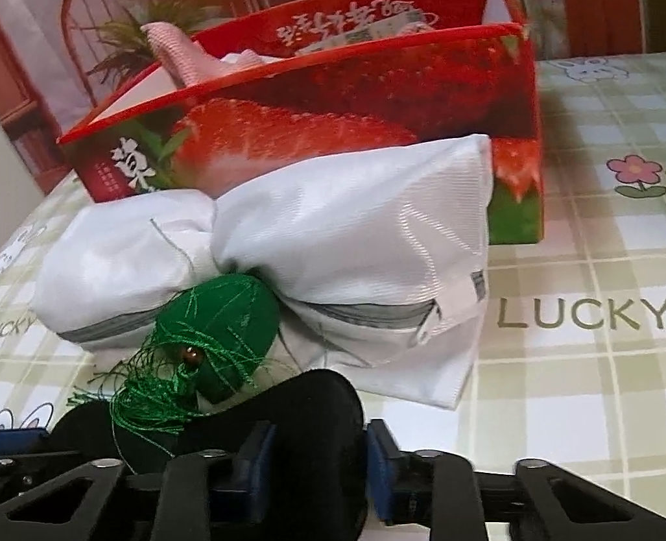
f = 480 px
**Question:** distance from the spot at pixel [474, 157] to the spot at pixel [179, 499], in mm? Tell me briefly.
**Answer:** Close to 170mm.

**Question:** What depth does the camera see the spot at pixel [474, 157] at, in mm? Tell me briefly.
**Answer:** Roughly 192mm from the viewpoint.

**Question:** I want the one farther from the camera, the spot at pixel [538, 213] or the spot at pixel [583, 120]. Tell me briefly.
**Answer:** The spot at pixel [583, 120] is more distant.

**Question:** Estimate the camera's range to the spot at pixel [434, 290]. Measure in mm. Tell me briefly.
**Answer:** It's about 211mm away.

